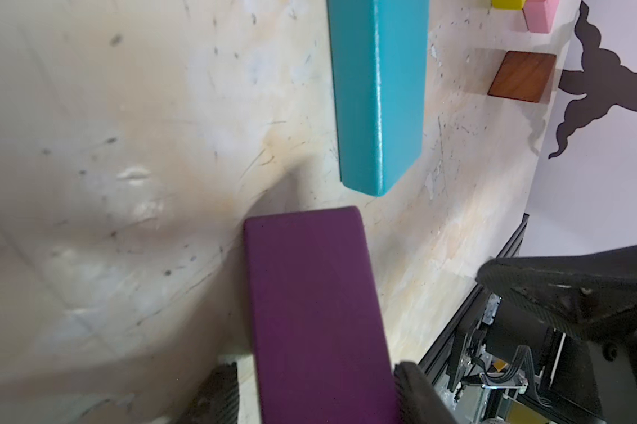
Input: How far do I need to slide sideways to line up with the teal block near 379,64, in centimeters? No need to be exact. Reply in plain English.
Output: The left-right offset of the teal block near 379,64 with respect to the end effector is 2 cm right.
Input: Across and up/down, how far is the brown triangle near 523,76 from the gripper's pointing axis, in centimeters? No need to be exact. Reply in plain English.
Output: The alignment correction needed for the brown triangle near 523,76 in the gripper's frame is 14 cm right and 3 cm up.
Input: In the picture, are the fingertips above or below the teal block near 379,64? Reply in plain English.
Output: The fingertips appear below the teal block near 379,64 in the picture.
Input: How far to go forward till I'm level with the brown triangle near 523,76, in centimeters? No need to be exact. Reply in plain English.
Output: The approach-axis offset between the TCP and the brown triangle near 523,76 is 18 cm.
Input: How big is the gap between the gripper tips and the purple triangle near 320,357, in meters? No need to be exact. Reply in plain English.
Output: The separation between the fingertips and the purple triangle near 320,357 measures 0.02 m.
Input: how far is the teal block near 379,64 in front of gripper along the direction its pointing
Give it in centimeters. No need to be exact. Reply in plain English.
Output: The remaining forward travel before the fingers are even with the teal block near 379,64 is 3 cm.
